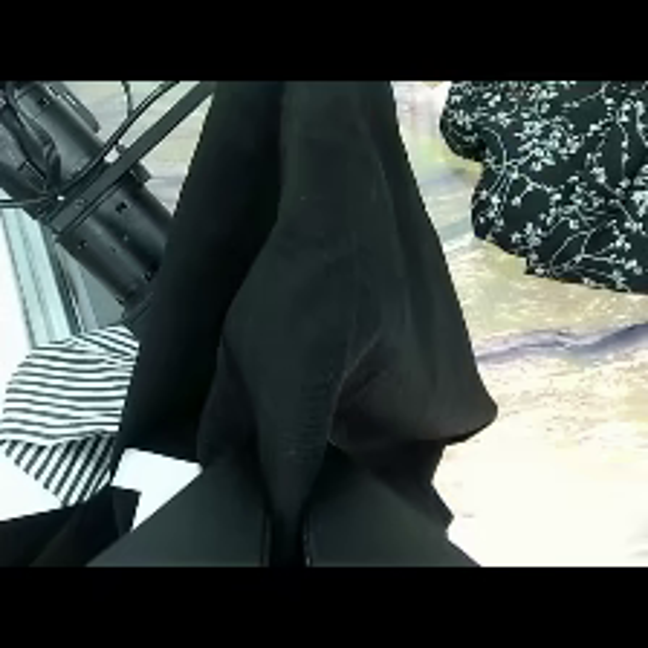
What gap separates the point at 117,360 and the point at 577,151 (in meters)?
0.430

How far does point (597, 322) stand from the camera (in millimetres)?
537

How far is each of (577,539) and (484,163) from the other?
1.110ft

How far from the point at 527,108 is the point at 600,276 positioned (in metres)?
0.187

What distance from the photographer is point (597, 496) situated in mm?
461

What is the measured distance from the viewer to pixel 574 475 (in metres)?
0.473

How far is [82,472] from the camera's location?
0.475 m

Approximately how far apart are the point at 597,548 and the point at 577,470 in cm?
5.6

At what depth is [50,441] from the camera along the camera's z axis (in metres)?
0.482

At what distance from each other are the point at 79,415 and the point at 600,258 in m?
0.433

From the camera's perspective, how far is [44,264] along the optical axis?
0.745 metres

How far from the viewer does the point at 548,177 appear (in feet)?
1.874

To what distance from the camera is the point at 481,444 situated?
1.644 ft

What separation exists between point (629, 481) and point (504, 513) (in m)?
0.087

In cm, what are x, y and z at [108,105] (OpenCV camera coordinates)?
(-23.1, -34.0, 88.8)

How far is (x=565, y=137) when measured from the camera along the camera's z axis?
0.589 meters

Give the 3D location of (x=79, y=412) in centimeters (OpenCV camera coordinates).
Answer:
(-14.9, 3.9, 48.9)

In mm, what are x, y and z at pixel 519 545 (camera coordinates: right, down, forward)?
(163, 127, 454)
